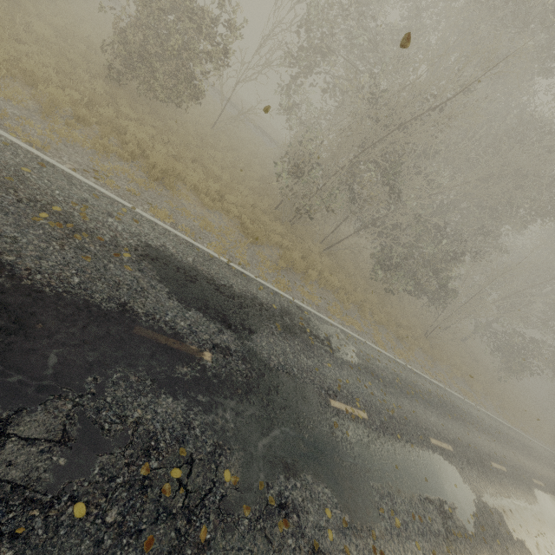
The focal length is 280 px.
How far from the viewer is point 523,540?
9125 mm

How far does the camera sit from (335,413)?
6.86 meters

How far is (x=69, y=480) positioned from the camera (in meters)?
3.05

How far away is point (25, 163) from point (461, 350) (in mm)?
29026

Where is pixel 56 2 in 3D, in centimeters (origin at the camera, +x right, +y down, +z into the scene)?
(-1049, -1308, 1319)

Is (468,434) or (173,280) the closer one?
(173,280)

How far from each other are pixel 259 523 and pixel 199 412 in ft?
5.91

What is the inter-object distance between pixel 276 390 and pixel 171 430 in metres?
2.48

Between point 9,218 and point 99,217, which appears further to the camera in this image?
point 99,217

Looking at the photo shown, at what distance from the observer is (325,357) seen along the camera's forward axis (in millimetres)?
8328

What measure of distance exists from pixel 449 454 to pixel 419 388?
275 cm

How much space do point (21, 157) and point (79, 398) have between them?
527 centimetres

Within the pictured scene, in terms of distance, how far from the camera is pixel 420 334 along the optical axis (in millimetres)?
18578

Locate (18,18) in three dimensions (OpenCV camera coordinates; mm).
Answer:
(-9117, -9117, 9773)

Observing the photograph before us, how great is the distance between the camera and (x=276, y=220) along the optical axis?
15.3m

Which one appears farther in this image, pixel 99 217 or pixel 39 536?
pixel 99 217

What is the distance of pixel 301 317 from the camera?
903 centimetres

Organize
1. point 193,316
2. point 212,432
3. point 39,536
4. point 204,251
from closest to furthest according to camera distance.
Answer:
point 39,536 → point 212,432 → point 193,316 → point 204,251

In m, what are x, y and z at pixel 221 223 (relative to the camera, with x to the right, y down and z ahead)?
(-2.06, -2.00, 10.23)

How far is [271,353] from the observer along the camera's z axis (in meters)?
6.76

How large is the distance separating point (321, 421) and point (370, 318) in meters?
8.72

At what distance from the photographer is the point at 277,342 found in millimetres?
7234

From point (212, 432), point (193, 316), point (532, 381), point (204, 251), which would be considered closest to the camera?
point (212, 432)
